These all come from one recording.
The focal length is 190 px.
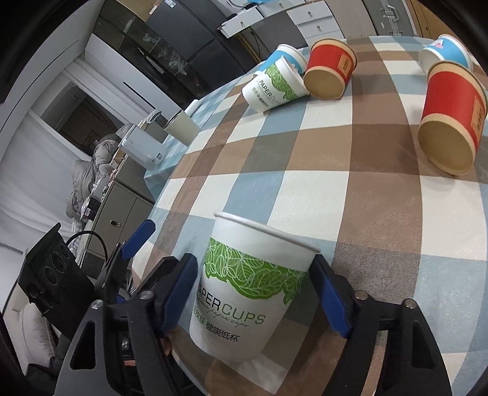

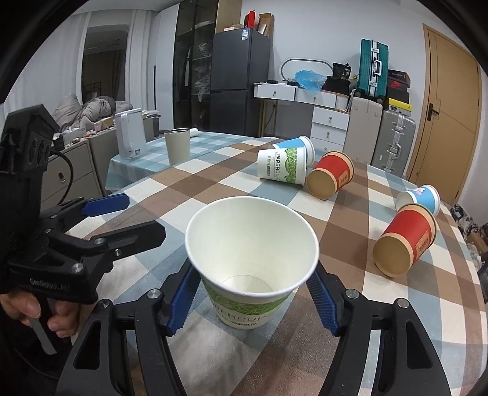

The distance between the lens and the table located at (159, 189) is 12.0in.
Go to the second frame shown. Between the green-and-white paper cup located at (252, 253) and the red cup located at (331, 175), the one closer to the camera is the green-and-white paper cup.
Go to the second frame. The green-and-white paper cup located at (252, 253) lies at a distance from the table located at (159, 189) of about 9.6in.
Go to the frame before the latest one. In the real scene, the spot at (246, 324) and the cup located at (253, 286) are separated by 1.0in, point to point.
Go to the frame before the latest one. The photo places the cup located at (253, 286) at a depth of 3.4in.
